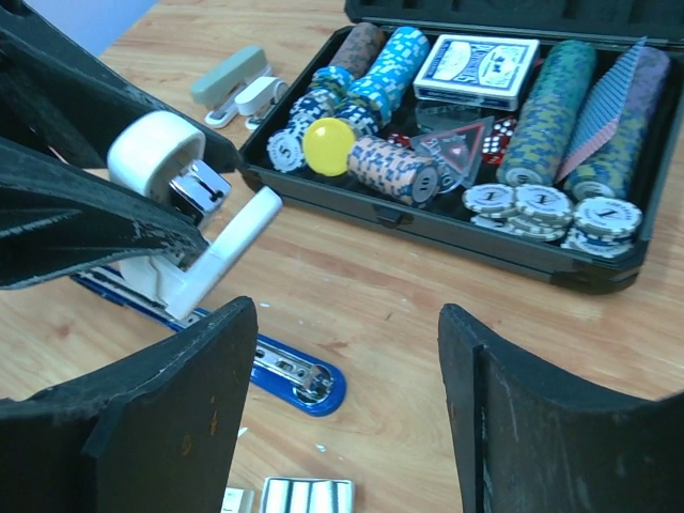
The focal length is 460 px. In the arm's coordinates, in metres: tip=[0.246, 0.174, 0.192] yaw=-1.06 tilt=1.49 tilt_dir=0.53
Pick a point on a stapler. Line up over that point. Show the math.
Stapler: at (216, 90)
Where the gripper would land: (422, 438)
Error right in the picture ≈ -0.190 m
Error up in the picture ≈ 0.358 m
Picture right, in the arm's axes = (cos(yaw), sin(yaw)) = (cos(-1.06), sin(-1.06)) = (0.489, -0.872)
Picture up, in the arm's axes = (-sin(yaw), cos(yaw)) = (0.872, 0.489)
Move = error right * picture right + error up * picture up = -0.190 * (0.489, -0.872) + 0.358 * (0.872, 0.489) = (0.219, 0.341) m
Target = tip + move = (0.246, 0.174) + (0.219, 0.341) = (0.465, 0.515) m
Distance to move = sqrt(0.219^2 + 0.341^2) = 0.405 m
Lined up before moving (within 0.02 m)? 0.405 >= 0.02, so no
